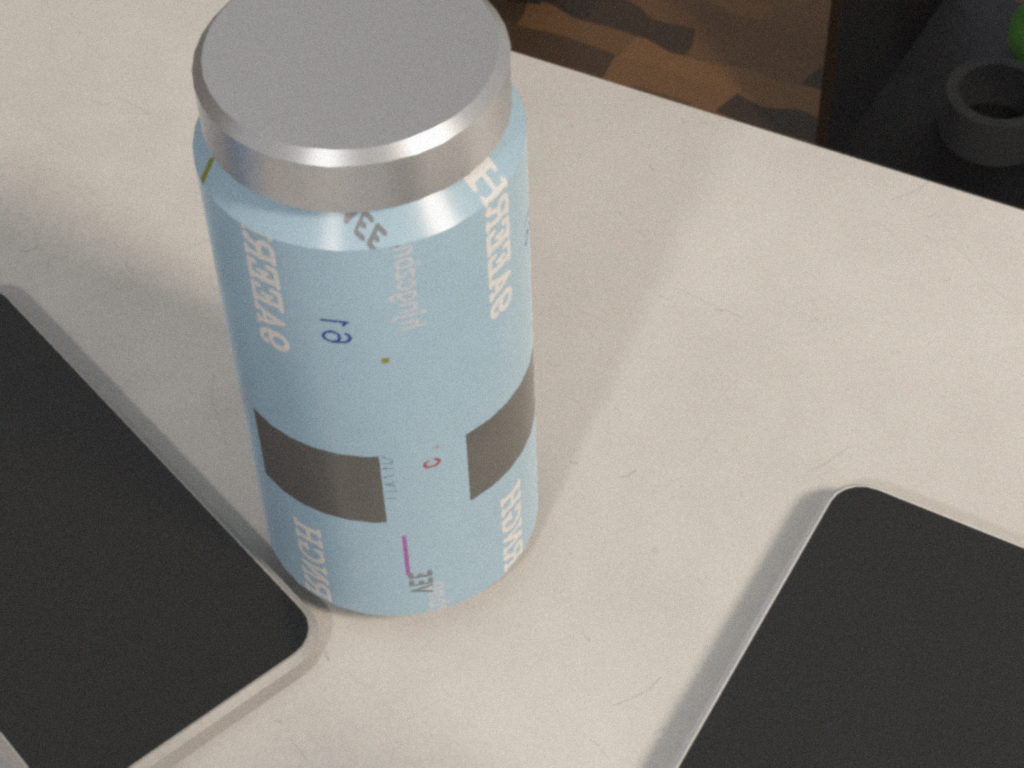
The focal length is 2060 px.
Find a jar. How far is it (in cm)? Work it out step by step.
Location: (375, 288)
Edges: (223, 310), (531, 301)
Apparent size = √((531 − 223)² + (310 − 301)²) = 308 px
Physical size ≈ 6.0 cm
Depth = focal length × physical size / apparent size = 2060 × 6.0 / 308 = 40.1 cm
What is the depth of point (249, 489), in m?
0.482
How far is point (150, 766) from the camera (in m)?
0.427
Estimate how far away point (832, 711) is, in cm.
42.9
